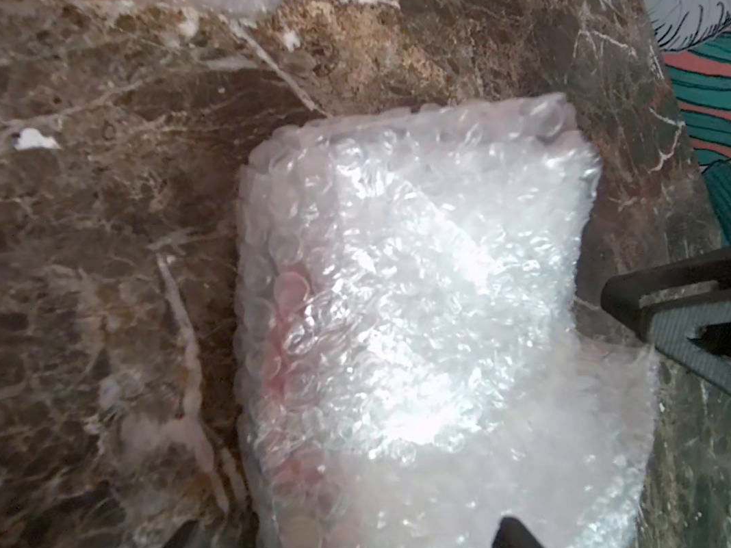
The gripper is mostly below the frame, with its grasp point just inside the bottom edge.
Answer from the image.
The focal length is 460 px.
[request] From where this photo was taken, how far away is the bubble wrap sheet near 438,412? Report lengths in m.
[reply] 0.133 metres.
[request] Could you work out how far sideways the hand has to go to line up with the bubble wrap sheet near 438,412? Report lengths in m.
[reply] Right 0.026 metres.
